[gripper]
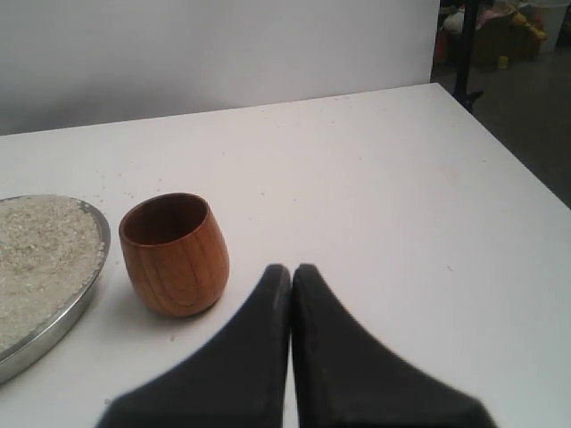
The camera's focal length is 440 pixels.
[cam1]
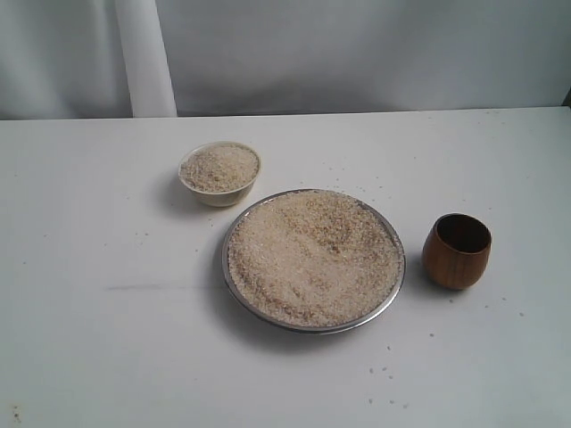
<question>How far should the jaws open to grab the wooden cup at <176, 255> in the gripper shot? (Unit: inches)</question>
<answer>Somewhere near 3 in.</answer>
